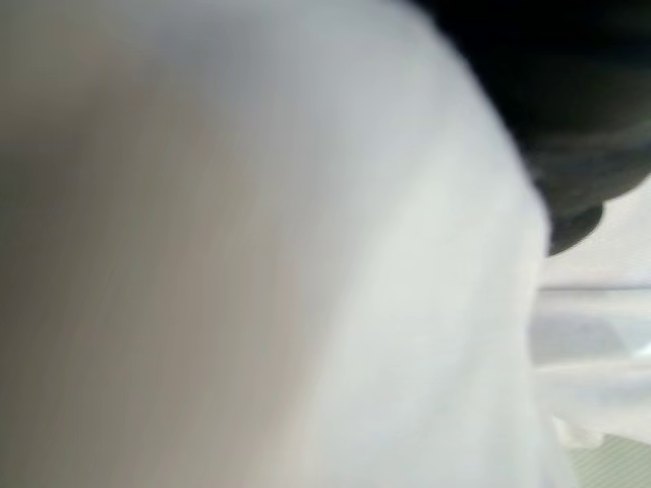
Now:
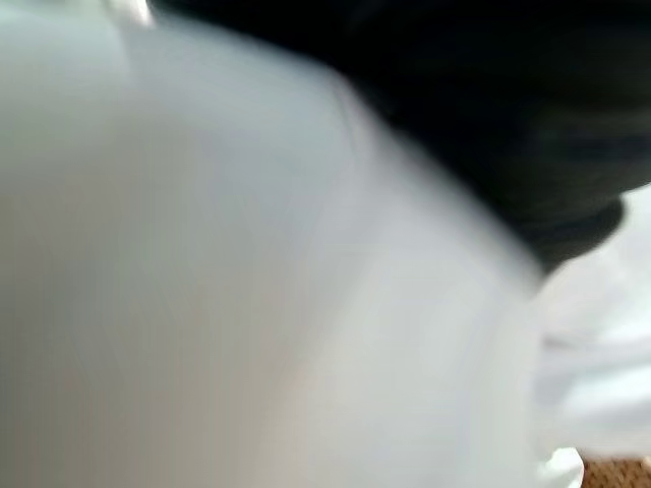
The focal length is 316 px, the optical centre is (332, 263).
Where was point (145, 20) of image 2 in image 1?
out of view
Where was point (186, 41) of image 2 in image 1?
out of view
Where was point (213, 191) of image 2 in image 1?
out of view
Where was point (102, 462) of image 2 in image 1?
out of view
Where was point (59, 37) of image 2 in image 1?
out of view
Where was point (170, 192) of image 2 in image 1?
out of view
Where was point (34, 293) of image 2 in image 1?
out of view
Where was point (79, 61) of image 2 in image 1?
out of view
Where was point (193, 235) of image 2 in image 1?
out of view
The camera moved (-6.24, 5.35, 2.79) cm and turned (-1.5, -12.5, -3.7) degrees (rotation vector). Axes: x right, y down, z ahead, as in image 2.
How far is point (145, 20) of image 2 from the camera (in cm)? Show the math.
Match in image 1: out of view, so can't triangulate
Depth by eye ≈ 7.5 cm
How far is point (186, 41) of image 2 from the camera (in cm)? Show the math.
Match in image 1: out of view, so can't triangulate
Depth by eye ≈ 7.6 cm
